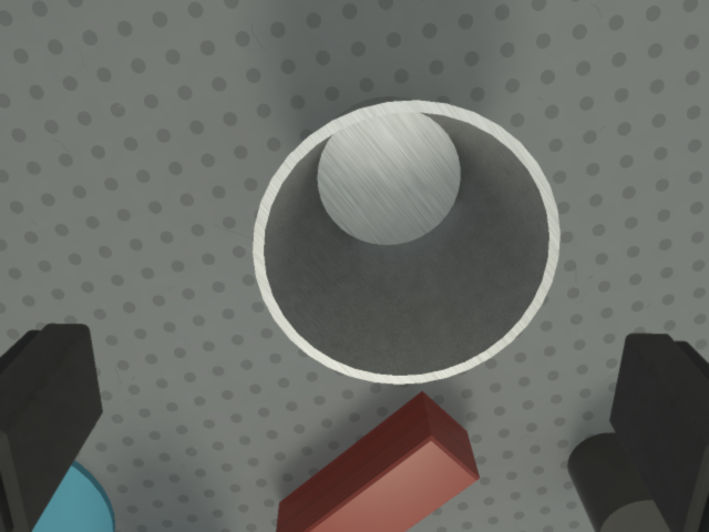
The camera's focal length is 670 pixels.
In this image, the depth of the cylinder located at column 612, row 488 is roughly 0.29 m.
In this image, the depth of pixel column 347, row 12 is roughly 0.24 m.
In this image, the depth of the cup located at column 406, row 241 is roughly 0.27 m.
